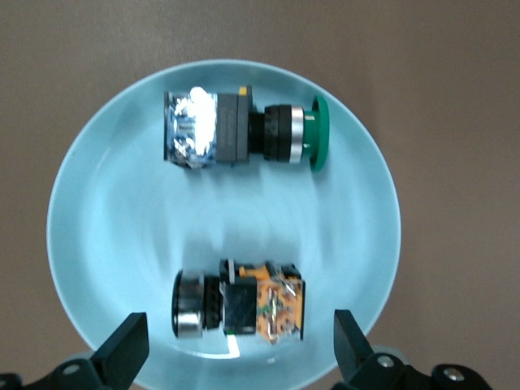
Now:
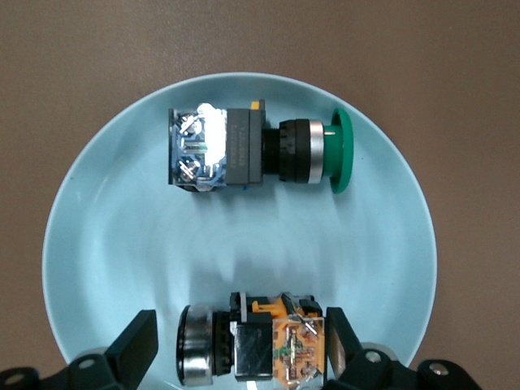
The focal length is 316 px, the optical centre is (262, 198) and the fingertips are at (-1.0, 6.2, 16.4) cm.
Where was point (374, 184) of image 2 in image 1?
[349, 165]
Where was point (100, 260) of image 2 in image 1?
[100, 229]
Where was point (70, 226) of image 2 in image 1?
[72, 198]
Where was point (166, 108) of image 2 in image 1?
[161, 90]
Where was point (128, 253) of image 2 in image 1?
[127, 223]
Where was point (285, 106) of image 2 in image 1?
[271, 91]
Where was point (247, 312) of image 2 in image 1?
[234, 275]
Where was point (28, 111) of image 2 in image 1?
[28, 89]
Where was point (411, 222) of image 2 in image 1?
[380, 200]
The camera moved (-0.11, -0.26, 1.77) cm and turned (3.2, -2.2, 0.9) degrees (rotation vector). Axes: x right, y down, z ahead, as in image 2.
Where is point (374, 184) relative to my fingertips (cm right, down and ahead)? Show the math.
Same point in image 1: (349, 165)
Lens distortion: small
Corrected for the turn = (349, 165) rotated by (-3.2, 2.2, -0.9) degrees = (361, 181)
Parallax in x = 361 - 374 = -13 px
Pixels from centre = 361 - 262 = 99 px
Depth = (focal length * move right - pixels from centre * move ahead) / parallax = (316 * (-0.11) - 99 * 1.77) / (-13) = (-34.76 - 175.23) / (-13) = -209.99 / (-13) = 16.2 cm
Right of the camera = (x - centre x) * depth / focal length = (374 - 262) * 16.2 / 316 = 5.7 cm
Down from the camera = (y - centre y) * depth / focal length = (184 - 198) * 16.2 / 316 = -0.7 cm
Offset = (right, down, depth) - fingertips = (5.7, -0.7, 16.2) - (-1.0, 6.2, 16.4) = (6.7, -6.9, -0.2) cm
Is that point where the fingertips would close? no
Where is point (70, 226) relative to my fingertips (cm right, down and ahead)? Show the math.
Same point in image 1: (72, 198)
Lens distortion: small
Corrected for the turn = (72, 198) rotated by (-3.2, 2.2, -0.9) degrees = (88, 218)
Parallax in x = 88 - 70 = 18 px
Pixels from centre = 88 - 262 = -174 px
Depth = (focal length * move right - pixels from centre * move ahead) / parallax = (316 * (-0.11) - (-174) * 1.77) / 18 = (-34.76 - (-307.98)) / 18 = 273.22 / 18 = 15.2 cm
Right of the camera ≈ -9.4 cm
Down from the camera ≈ 1.3 cm
Offset = (right, down, depth) - fingertips = (-9.4, 1.3, 15.2) - (-1.0, 6.2, 16.4) = (-8.4, -4.9, -1.2) cm
Is that point where the fingertips would close? no
